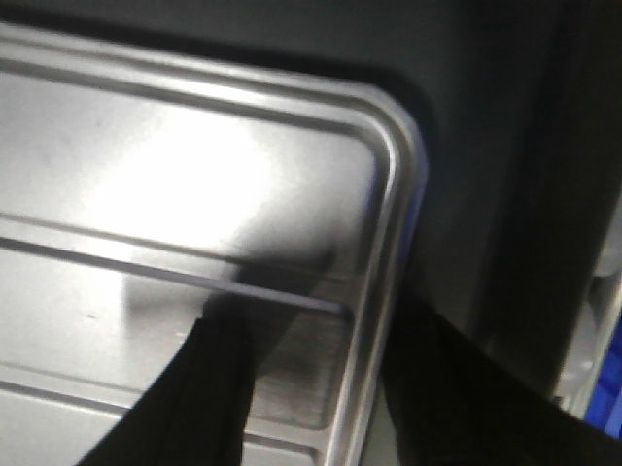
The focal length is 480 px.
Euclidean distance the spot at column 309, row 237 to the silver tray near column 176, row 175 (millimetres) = 31
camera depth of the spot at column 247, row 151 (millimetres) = 100
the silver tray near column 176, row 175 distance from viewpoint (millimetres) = 102
